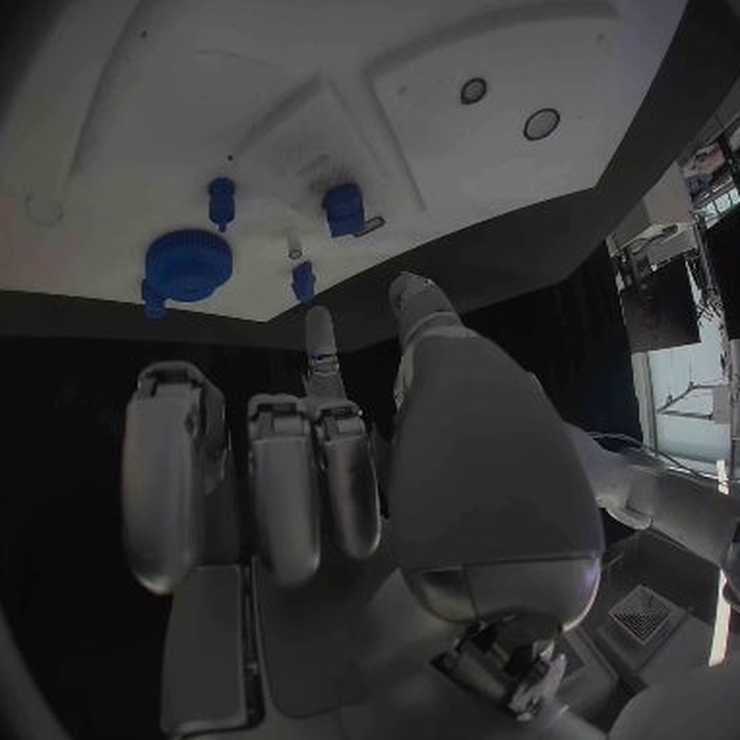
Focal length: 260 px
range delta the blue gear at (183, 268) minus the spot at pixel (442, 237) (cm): -9.5
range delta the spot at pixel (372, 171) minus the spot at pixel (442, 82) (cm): 4.7
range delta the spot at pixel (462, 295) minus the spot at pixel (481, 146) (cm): 31.4
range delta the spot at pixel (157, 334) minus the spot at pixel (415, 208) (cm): 7.1
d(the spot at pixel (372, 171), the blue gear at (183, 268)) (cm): 12.5
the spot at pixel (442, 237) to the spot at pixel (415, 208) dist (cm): 6.7
